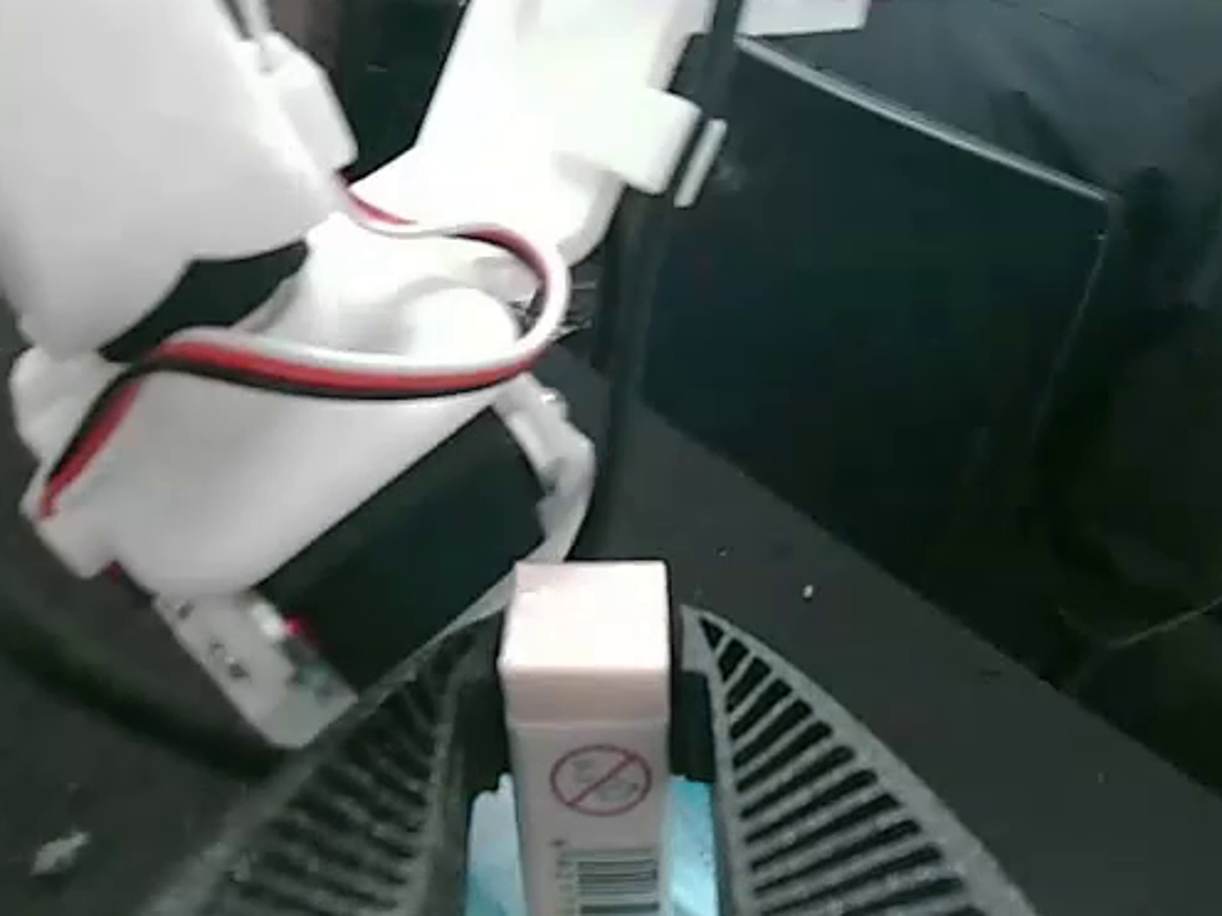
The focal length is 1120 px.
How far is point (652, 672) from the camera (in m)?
0.12
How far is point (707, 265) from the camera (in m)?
0.71
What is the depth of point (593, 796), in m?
0.13
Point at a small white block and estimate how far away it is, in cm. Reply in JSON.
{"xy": [581, 862], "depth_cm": 13.2}
